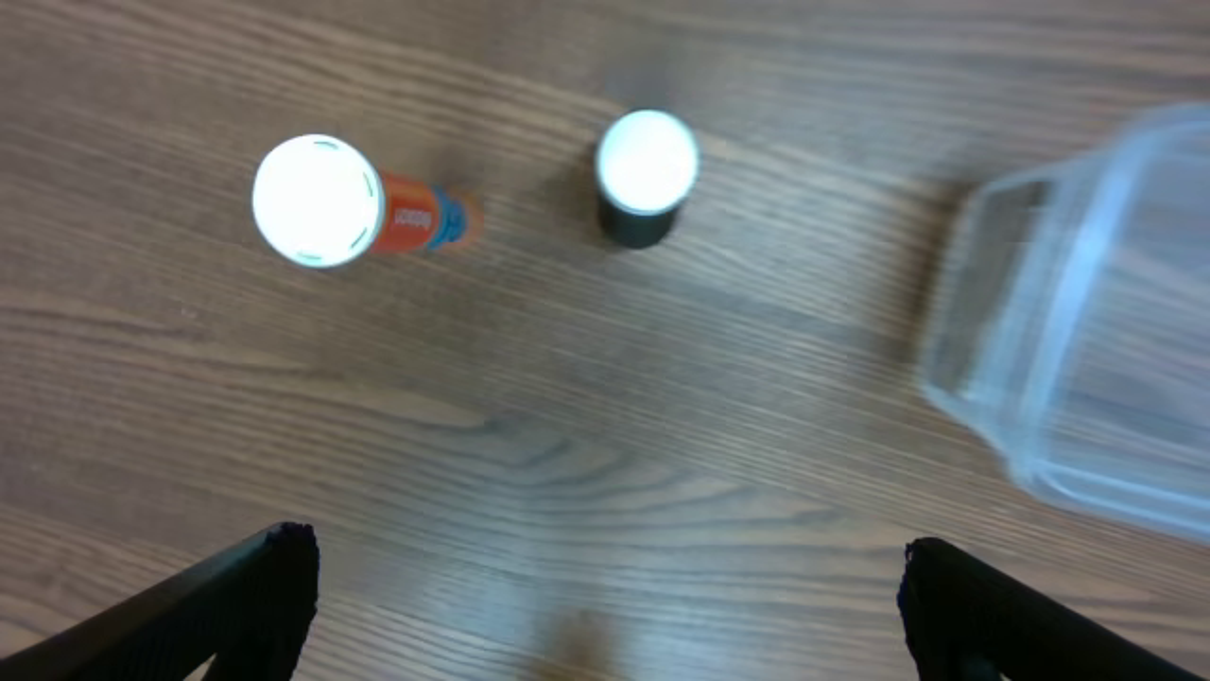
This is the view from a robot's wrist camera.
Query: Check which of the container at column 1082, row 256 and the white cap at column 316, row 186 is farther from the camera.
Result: The container is further away.
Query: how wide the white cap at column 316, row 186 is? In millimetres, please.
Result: About 34mm, judging by the image.
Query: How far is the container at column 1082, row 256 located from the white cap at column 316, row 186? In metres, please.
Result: About 0.230m apart.
